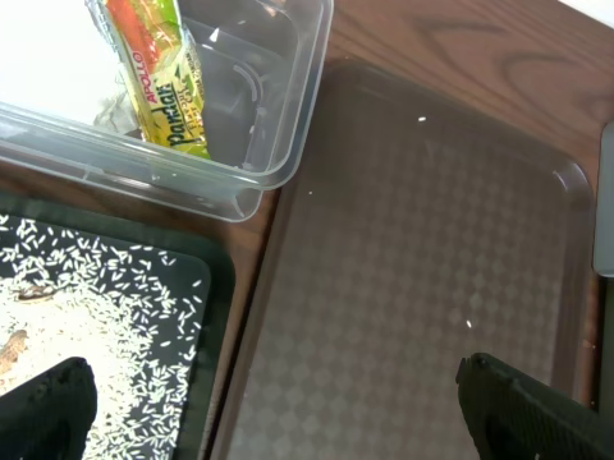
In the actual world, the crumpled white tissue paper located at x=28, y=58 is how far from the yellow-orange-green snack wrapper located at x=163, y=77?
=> The crumpled white tissue paper located at x=28, y=58 and the yellow-orange-green snack wrapper located at x=163, y=77 are 3.4 inches apart.
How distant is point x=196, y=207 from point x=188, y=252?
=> In the real scene, point x=188, y=252 and point x=196, y=207 are separated by 1.3 inches, point to point.
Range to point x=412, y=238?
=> Point x=412, y=238 sits 14.0 inches from the camera.
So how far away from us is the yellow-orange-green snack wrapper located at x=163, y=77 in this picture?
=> In this image, the depth of the yellow-orange-green snack wrapper located at x=163, y=77 is roughly 10.5 inches.
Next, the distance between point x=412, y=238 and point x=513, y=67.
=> The distance of point x=412, y=238 from point x=513, y=67 is about 8.5 inches.
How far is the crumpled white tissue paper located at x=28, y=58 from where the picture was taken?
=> The z-distance from the camera to the crumpled white tissue paper located at x=28, y=58 is 10.0 inches.
